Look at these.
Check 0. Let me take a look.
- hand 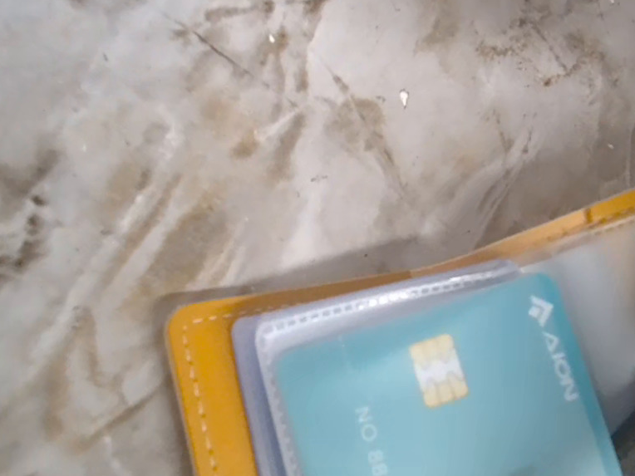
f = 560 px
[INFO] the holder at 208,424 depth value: 3.6 inches
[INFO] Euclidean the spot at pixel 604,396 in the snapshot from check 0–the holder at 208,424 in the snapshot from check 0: 2.9 inches
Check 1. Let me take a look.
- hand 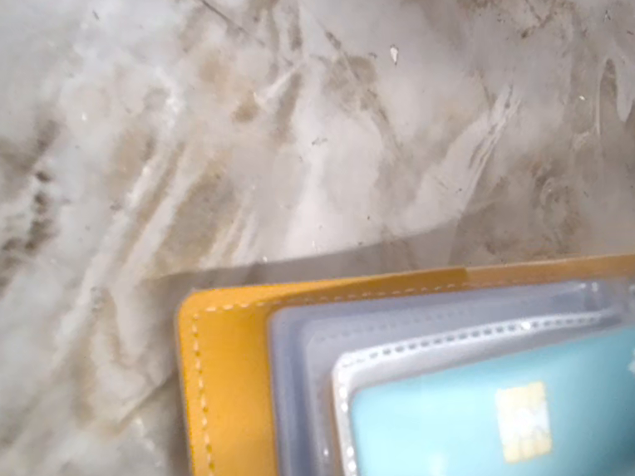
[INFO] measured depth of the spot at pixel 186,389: 3.7 inches
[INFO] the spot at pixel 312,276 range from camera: 4.7 inches
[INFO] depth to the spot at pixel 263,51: 5.1 inches
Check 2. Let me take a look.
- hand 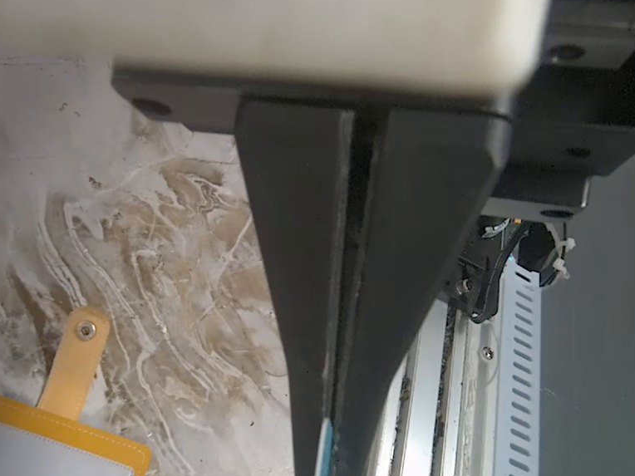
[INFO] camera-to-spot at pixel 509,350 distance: 17.4 inches
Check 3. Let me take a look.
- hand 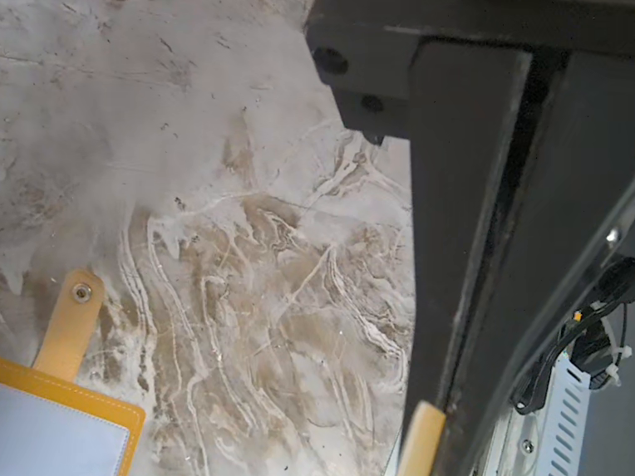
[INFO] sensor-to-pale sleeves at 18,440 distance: 10.3 inches
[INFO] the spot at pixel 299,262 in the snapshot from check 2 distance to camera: 4.1 inches
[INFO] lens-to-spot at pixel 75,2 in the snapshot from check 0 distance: 4.7 inches
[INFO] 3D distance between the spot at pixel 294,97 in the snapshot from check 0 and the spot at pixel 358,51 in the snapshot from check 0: 1.0 inches
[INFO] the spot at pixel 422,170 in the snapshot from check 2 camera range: 3.9 inches
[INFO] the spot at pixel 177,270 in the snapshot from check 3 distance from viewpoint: 13.9 inches
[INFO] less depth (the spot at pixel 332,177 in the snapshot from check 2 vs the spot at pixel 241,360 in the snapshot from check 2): the spot at pixel 332,177 in the snapshot from check 2
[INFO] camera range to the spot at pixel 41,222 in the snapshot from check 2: 13.2 inches
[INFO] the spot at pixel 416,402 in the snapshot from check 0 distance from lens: 3.7 inches
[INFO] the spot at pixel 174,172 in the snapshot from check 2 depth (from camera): 15.6 inches
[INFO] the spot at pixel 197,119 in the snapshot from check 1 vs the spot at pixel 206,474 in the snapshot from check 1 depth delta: 1.0 inches
